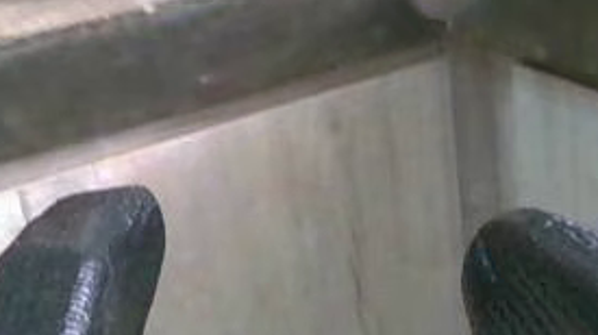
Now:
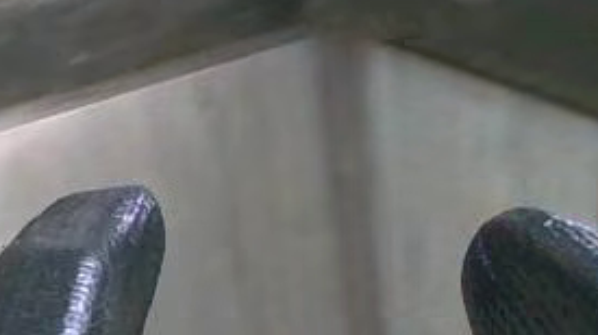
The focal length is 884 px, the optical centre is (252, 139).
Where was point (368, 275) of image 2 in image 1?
hidden
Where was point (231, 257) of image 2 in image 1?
[354, 290]
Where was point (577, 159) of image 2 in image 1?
out of view
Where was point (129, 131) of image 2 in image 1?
[252, 156]
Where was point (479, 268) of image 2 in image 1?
on the gripper
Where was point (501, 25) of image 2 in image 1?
out of view
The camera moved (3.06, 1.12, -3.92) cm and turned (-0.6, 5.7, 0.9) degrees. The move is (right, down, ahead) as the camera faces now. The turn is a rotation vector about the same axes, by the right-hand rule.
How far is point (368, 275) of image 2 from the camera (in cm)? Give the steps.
Same point in image 1: hidden, so can't triangulate
Estimated depth ≈ 81.0 cm
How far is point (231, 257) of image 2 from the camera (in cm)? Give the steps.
Same point in image 1: (354, 290)
Lens distortion: small
Without the rotation = (354, 290) rotated by (0.6, -5.7, -0.9) degrees = (268, 279)
Parallax in x = 268 − 231 = 37 px
Pixels from centre = 268 − 252 = 16 px
Depth = (focal length × move right − pixels from centre × move ahead) / parallax = (884 × 3.06 − 16 × (-3.92)) / 37 = (2705.04 − (-62.72)) / 37 = 2767.76 / 37 = 74.8 cm
